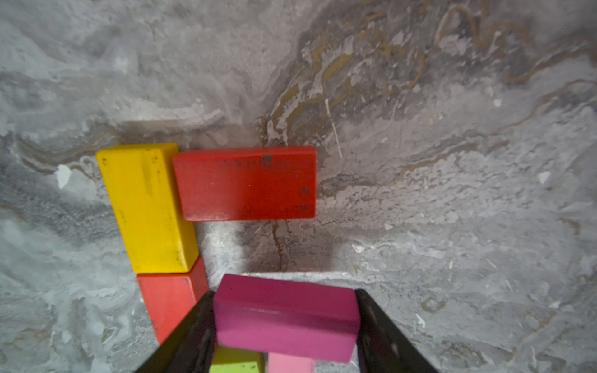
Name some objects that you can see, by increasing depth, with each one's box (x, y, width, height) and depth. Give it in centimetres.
1. pink block: [214, 274, 146, 89]; 8.2 cm
2. red block: [174, 146, 143, 76]; 9.1 cm
3. yellow block: [96, 144, 103, 129]; 9.2 cm
4. red block: [137, 256, 72, 88]; 11.1 cm

